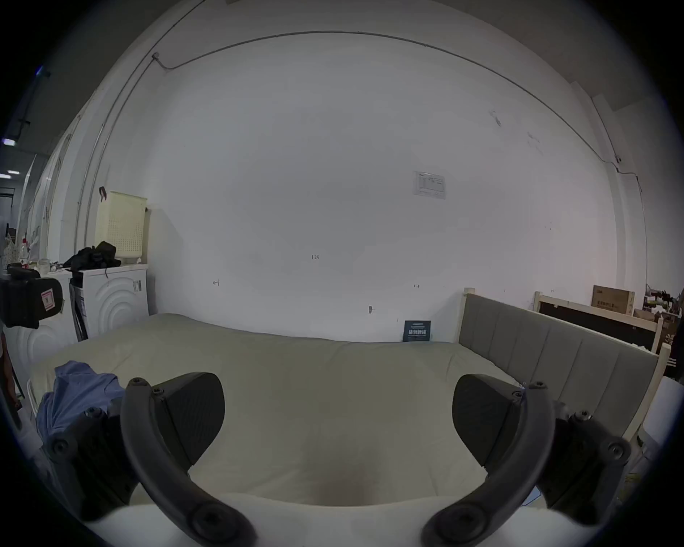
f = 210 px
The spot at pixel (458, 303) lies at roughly 1201 mm from the camera.
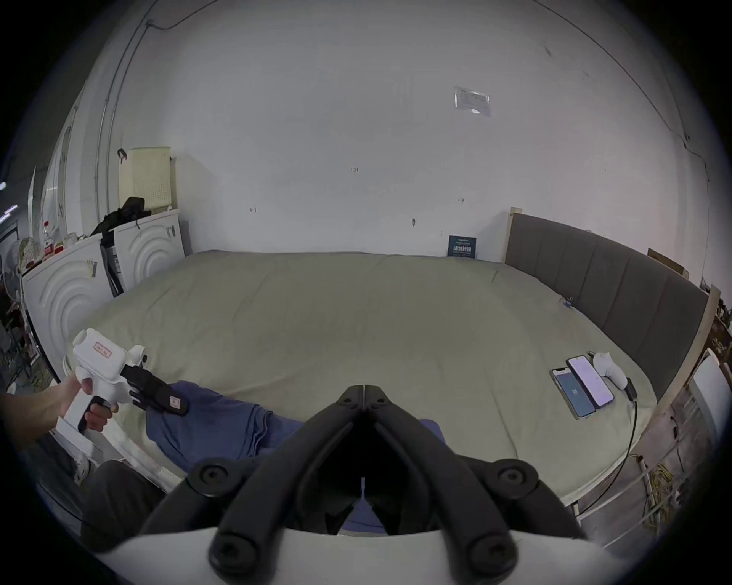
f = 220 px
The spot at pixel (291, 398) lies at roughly 330 mm from the camera.
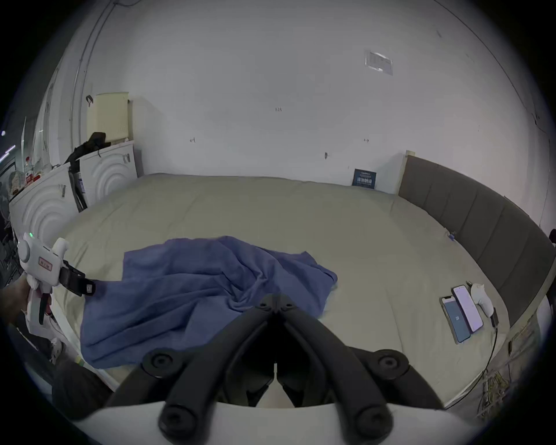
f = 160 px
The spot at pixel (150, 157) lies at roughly 1125 mm from the camera.
